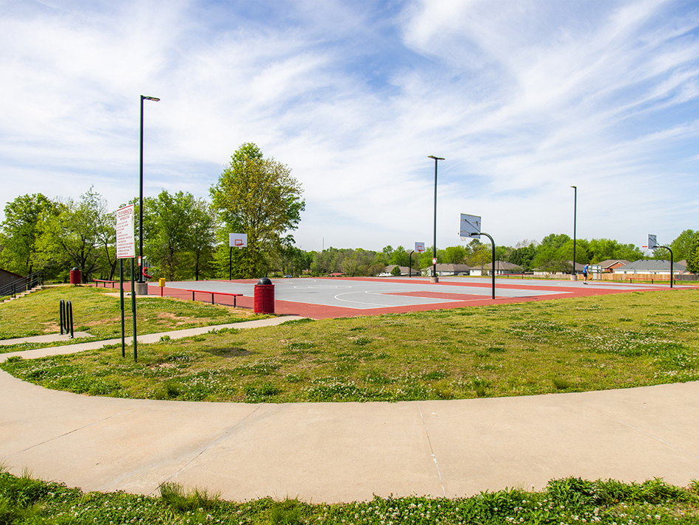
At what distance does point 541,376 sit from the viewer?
249 inches

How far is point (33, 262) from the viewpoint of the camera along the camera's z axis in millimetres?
50639

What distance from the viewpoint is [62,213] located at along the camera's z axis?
1917 inches

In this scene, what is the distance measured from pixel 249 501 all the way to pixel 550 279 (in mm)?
56331

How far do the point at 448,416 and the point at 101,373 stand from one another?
5.82m

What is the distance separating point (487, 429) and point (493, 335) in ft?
18.7

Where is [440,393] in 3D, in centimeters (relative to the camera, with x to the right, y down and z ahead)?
(124, 177, 555)

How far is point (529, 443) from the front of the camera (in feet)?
13.0

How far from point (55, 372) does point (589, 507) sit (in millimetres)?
8037

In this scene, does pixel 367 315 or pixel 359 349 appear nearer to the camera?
pixel 359 349

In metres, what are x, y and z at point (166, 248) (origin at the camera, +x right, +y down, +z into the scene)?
(-27.24, -2.00, 61.99)

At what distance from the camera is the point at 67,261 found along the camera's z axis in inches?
2040

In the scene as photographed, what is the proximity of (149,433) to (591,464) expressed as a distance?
4373 millimetres

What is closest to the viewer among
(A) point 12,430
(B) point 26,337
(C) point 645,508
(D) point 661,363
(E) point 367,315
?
(C) point 645,508

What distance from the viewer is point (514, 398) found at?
209 inches

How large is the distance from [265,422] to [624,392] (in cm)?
480

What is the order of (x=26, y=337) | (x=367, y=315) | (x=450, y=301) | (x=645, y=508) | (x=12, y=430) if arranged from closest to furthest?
(x=645, y=508) → (x=12, y=430) → (x=26, y=337) → (x=367, y=315) → (x=450, y=301)

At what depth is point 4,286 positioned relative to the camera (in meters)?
39.3

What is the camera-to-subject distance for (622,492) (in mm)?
3041

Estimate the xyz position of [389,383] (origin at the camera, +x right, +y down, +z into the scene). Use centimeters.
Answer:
(59, 179, 606)

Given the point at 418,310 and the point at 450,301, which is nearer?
the point at 418,310

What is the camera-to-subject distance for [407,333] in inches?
388

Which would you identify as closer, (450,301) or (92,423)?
(92,423)
